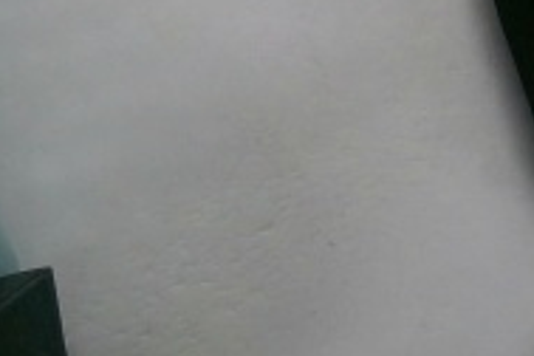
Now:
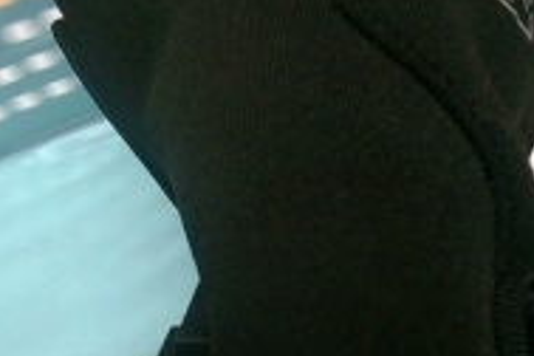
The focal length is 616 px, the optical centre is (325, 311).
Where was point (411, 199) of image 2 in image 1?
out of view
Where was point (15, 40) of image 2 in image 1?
out of view
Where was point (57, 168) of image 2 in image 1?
out of view
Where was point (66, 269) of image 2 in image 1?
out of view
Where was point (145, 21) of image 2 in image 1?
out of view
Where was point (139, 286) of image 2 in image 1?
out of view
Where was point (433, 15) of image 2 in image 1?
out of view
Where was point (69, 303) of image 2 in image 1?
out of view
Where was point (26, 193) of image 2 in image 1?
out of view
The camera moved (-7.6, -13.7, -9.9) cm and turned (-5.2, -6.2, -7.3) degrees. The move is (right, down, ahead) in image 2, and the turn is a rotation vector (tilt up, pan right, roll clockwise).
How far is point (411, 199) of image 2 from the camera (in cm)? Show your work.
Same point in image 1: out of view, so can't triangulate
Depth by eye: about 7.7 cm
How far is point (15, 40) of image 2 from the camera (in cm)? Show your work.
Same point in image 1: out of view, so can't triangulate
Depth by eye: about 23.4 cm
